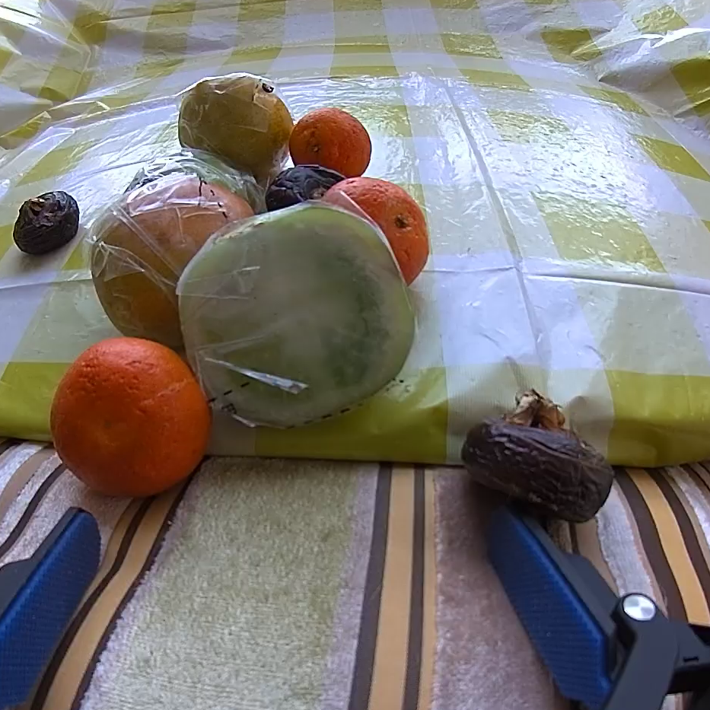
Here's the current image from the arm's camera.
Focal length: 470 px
Prompt: The yellow-green fruit near (235, 118) gets reached by a sideways scan starting at the image centre if the scan goes which way, right or left?
Response: left

Prompt: Sorting items by how far they are from the camera, closest first, does the green fruit near (294, 307) come after the yellow-green fruit near (235, 118)?
Response: no

Prompt: If the camera may only move in a straight line, which of the yellow-green fruit near (235, 118) or the green fruit near (294, 307) is the longer trip to bump?
Response: the yellow-green fruit

